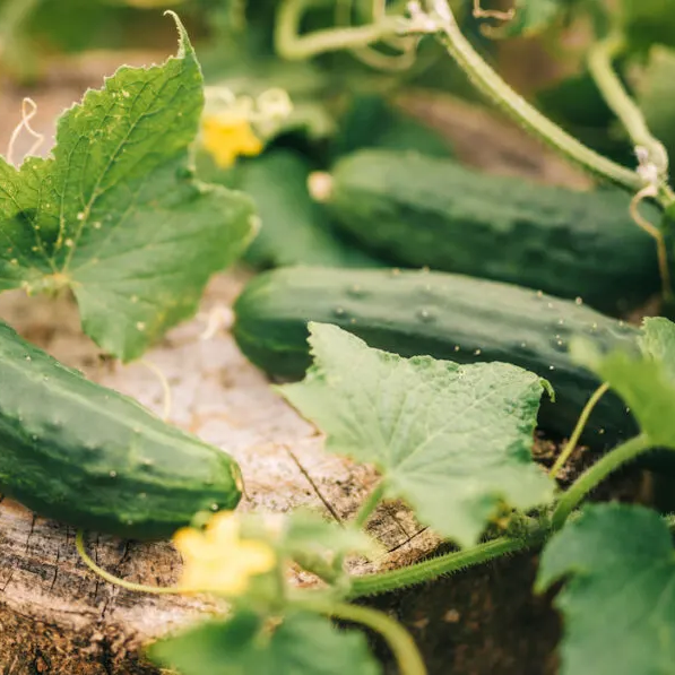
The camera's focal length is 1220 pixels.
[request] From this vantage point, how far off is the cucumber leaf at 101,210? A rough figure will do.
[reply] Approximately 14in
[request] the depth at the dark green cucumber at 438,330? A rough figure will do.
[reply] Approximately 14in
